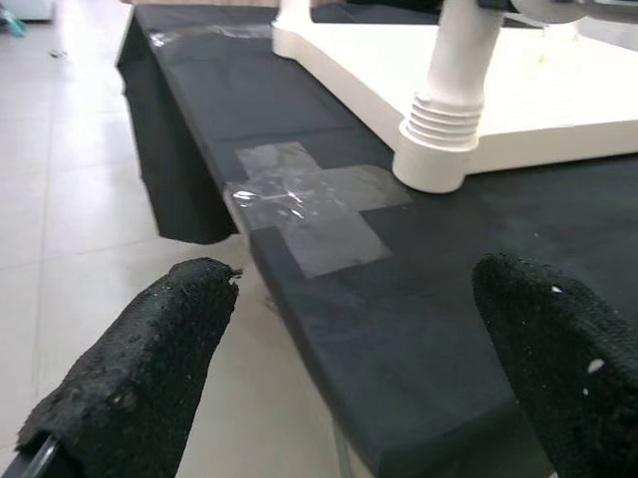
### Where along the depth axis is the surface at <557, 186>, counting from the camera? Answer in millimeters.
around 323 millimetres

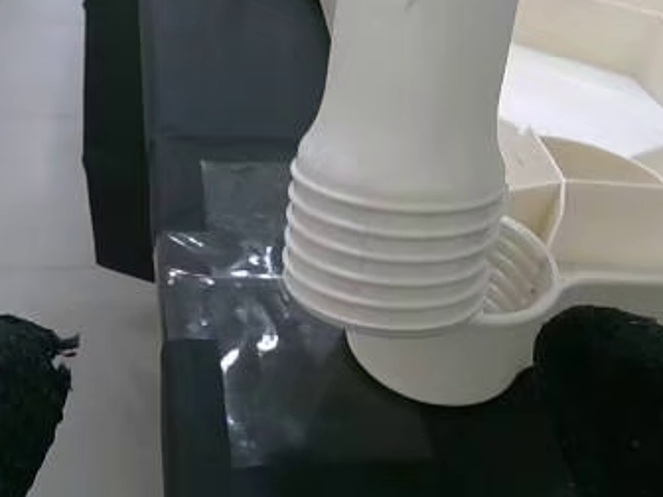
### Where along the depth axis is the surface at <644, 121>, counting from the camera? Answer in millimeters.
around 410 millimetres

